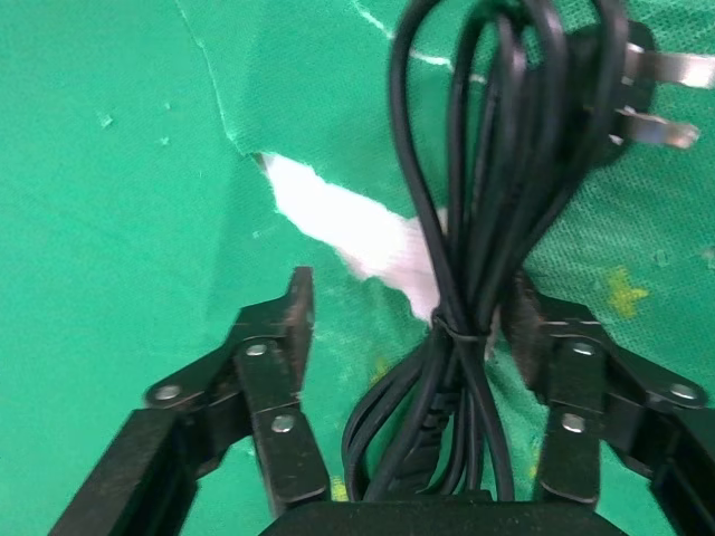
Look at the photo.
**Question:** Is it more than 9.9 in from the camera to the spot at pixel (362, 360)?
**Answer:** No.

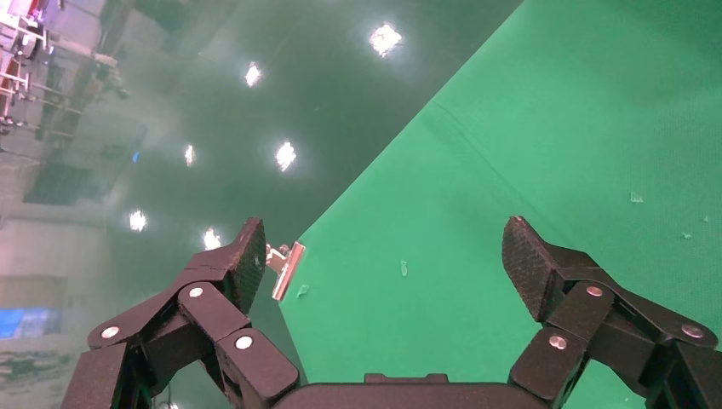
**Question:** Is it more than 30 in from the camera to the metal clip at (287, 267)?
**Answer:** No.

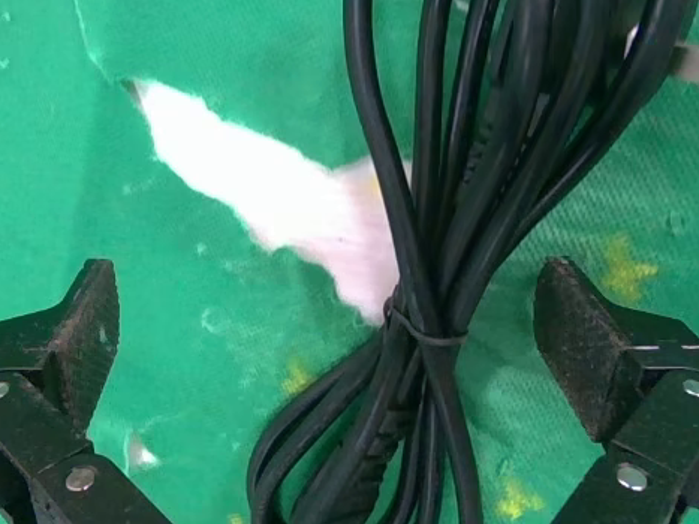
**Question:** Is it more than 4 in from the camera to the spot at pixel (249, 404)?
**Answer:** Yes.

